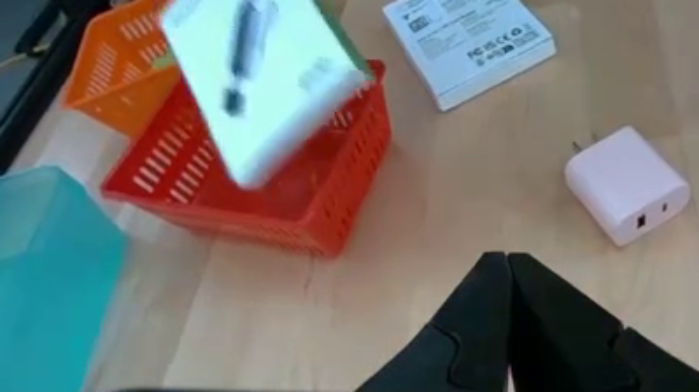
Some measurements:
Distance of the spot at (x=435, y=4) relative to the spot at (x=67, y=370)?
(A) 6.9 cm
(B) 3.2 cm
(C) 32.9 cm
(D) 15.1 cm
C
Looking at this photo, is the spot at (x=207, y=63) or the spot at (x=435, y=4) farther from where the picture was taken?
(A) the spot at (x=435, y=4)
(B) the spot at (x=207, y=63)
A
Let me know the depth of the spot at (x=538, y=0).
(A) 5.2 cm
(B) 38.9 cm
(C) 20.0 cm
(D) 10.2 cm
B
